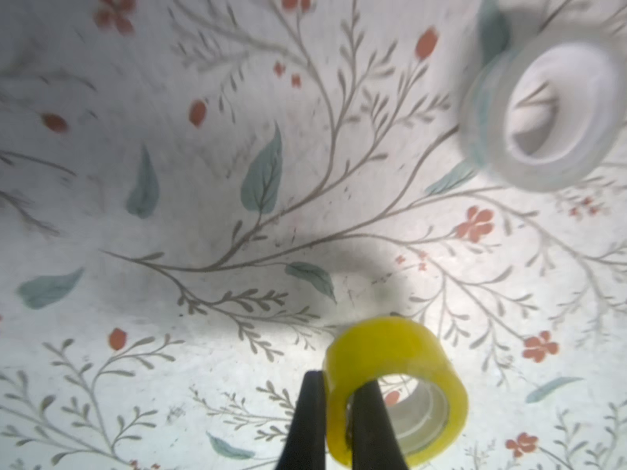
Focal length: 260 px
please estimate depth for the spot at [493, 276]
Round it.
From the viewpoint of this photo, the spot at [493, 276] is 11 cm away.
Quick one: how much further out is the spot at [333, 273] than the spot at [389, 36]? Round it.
The range offset of the spot at [333, 273] beyond the spot at [389, 36] is 3 cm.
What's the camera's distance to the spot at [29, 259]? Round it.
Looking through the camera, the spot at [29, 259] is about 12 cm away.
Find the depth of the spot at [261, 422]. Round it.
The spot at [261, 422] sits 14 cm from the camera.
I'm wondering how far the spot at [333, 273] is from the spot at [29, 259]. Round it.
The spot at [333, 273] lies at a distance from the spot at [29, 259] of about 12 cm.
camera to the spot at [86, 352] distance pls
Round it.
Along the camera's viewing axis, the spot at [86, 352] is 13 cm out.
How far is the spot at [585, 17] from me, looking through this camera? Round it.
From where the picture was taken, the spot at [585, 17] is about 8 cm away.
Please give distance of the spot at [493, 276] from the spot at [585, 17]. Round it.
The straight-line distance between the spot at [493, 276] and the spot at [585, 17] is 9 cm.
